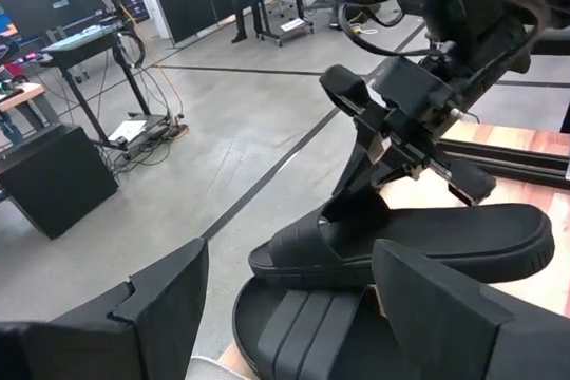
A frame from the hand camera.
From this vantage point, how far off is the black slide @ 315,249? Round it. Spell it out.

Thirty-four centimetres

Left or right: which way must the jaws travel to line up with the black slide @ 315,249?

Right

